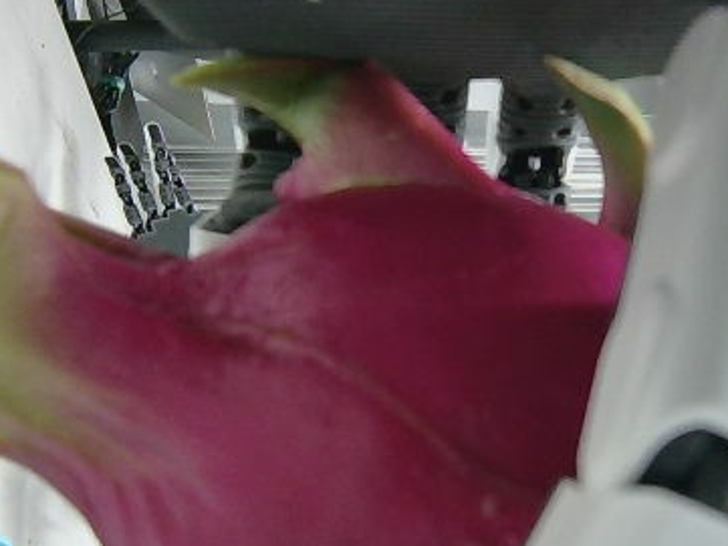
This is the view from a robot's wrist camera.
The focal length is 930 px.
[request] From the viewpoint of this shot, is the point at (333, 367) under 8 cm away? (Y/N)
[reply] N
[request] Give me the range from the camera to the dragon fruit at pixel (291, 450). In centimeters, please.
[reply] About 10.0 cm
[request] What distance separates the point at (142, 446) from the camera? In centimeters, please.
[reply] About 10.3 cm
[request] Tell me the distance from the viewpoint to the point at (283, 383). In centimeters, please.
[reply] About 10.1 cm
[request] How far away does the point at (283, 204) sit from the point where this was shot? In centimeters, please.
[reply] About 11.3 cm
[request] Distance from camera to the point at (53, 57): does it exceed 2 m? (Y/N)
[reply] N
